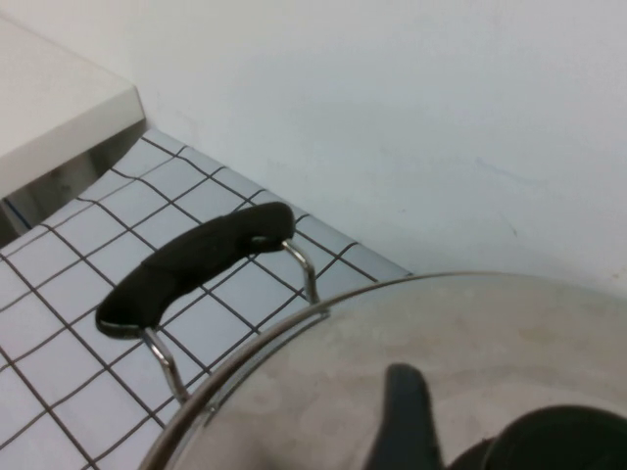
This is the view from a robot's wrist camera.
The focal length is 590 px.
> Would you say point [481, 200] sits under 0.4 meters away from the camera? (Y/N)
Y.
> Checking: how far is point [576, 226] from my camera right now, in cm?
30.0
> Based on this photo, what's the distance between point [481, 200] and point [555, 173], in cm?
5.1
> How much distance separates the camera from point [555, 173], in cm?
29.0
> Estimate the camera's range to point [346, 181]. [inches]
16.2
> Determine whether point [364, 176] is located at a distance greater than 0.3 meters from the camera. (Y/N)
Y.
